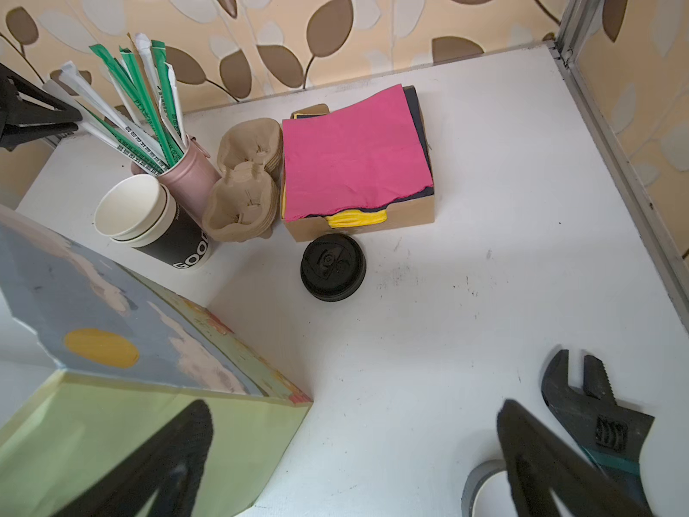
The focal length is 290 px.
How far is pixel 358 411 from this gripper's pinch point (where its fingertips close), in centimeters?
25.2

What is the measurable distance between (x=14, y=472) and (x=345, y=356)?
27.3 cm

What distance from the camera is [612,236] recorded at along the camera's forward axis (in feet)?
1.096

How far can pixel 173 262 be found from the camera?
429 millimetres

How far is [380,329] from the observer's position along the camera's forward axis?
0.354m

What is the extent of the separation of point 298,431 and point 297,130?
1.294 feet

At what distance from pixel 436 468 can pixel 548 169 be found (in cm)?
38.1

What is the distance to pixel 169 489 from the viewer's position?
0.073 m

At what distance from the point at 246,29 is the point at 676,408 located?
78.0 cm

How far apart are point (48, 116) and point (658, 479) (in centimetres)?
69.4

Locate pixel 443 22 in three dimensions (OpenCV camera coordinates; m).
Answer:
(0.181, -0.403, 0.513)

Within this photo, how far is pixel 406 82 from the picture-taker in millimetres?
540

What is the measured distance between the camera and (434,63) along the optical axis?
572 millimetres

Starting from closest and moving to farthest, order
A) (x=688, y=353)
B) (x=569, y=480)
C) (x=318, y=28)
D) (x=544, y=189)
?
1. (x=569, y=480)
2. (x=688, y=353)
3. (x=544, y=189)
4. (x=318, y=28)

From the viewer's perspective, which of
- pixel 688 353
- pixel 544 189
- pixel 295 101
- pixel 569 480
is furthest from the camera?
pixel 295 101

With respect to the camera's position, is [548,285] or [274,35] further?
[274,35]

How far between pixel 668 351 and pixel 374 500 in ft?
1.054

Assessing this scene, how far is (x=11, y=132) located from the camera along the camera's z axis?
1.051 feet

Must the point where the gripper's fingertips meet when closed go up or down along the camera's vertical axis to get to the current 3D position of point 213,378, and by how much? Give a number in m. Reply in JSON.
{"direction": "down", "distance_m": 0.023}

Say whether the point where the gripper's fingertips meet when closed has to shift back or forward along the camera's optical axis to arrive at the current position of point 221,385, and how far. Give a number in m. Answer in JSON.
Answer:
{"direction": "forward", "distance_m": 0.094}

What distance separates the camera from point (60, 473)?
0.119 metres

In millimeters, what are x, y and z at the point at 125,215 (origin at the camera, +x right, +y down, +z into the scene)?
(-274, -51, 373)

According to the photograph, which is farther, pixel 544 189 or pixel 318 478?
pixel 544 189

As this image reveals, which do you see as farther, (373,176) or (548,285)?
(373,176)

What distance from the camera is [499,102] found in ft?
1.524

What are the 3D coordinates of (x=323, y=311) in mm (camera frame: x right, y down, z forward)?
(-27, 65, 382)

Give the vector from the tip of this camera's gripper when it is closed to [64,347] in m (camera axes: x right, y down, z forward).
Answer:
(-0.113, -0.016, 0.024)
